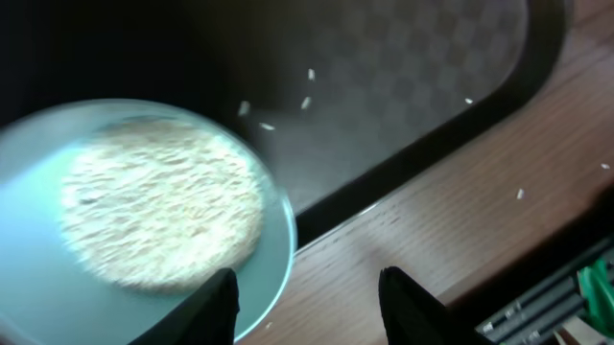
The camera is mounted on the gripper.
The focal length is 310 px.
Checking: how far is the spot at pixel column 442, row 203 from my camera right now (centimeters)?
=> ~20.0 centimeters
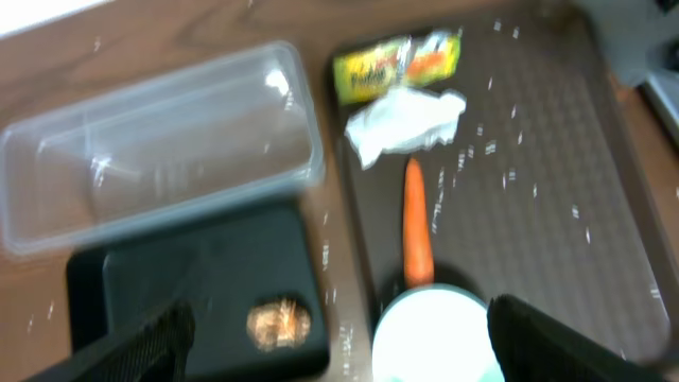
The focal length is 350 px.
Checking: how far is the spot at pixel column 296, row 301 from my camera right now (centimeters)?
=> ~37.3 centimeters
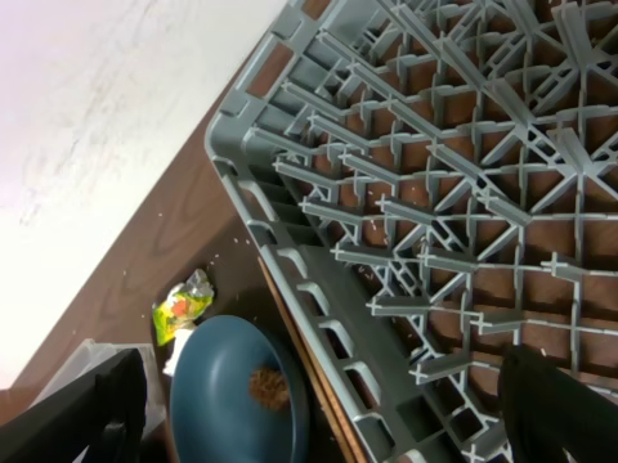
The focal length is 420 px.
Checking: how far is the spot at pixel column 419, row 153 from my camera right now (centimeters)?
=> ~37.3 centimeters
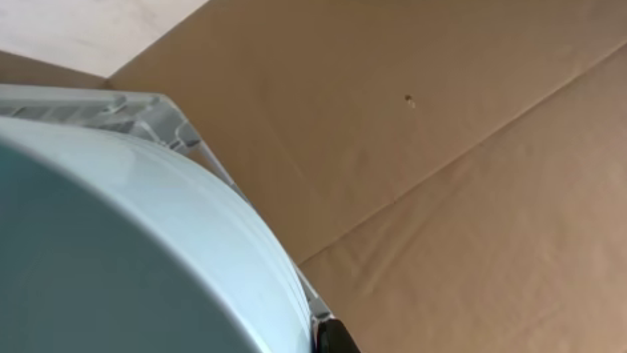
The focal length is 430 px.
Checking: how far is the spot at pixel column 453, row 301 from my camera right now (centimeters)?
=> ~67.7 centimeters
